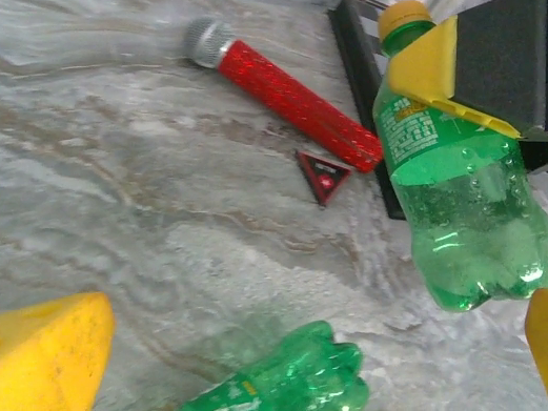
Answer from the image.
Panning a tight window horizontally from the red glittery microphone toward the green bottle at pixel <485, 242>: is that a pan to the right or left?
right
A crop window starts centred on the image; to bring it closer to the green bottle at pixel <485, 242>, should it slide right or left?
right
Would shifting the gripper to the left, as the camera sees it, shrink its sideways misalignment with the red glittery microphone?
yes
